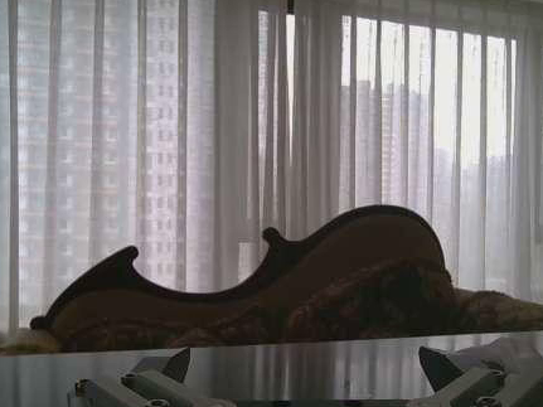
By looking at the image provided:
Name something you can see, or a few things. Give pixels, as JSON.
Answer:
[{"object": "paper scrap", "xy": [505, 354]}]

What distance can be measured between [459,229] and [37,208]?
2.296 metres

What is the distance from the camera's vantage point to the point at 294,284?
1.990 meters

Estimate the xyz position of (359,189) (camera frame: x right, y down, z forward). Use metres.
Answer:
(0.491, -0.076, 2.782)

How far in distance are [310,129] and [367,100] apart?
381mm

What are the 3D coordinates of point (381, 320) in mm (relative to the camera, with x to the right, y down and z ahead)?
(404, 432, 1798)

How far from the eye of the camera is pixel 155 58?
2517mm

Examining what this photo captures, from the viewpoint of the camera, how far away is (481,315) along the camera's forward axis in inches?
68.54

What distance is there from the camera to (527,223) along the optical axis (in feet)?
10.083

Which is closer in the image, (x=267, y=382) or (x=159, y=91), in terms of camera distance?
(x=267, y=382)

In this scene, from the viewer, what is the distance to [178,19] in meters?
2.555

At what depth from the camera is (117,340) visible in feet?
5.173

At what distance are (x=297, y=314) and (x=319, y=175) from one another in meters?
1.107

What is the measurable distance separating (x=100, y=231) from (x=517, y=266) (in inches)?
96.74

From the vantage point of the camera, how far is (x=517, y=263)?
304.1cm

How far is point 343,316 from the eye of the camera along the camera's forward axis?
70.14 inches

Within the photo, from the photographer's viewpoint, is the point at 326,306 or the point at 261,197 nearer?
the point at 326,306

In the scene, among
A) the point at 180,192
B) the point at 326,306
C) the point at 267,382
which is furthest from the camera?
the point at 180,192
